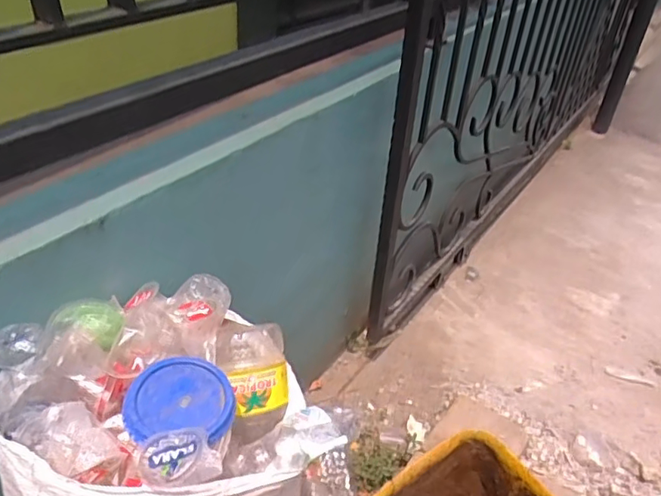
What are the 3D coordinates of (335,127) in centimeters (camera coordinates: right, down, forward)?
(1.0, -25.3, 114.7)

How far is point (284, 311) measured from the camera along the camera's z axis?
156.7 centimetres

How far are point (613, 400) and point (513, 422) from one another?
0.35 meters

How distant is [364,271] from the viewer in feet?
5.00

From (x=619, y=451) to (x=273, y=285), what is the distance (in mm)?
1040

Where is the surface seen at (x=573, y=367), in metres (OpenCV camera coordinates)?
(0.780, 0.384, 1.714)

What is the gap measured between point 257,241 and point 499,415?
827mm

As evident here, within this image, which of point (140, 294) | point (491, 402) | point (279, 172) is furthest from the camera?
point (491, 402)

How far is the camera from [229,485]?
0.59 meters

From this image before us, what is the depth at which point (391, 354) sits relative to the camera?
1727 mm

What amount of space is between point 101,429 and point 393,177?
95.9 centimetres

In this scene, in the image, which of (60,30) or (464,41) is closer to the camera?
(60,30)

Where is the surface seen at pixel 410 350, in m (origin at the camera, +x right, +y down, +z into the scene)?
(0.258, 0.328, 1.742)

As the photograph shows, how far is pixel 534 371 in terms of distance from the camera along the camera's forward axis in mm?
1697

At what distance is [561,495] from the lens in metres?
1.30

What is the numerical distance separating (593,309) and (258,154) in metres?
1.46

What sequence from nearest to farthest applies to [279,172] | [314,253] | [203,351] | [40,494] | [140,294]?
[40,494]
[203,351]
[140,294]
[279,172]
[314,253]

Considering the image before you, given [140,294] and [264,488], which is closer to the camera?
[264,488]

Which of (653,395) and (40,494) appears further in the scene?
(653,395)

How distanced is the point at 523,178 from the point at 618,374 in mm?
1249

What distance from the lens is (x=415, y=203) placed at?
152.4cm

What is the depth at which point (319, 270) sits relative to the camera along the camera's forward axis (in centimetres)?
147.9

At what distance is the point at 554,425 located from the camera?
1.51 m
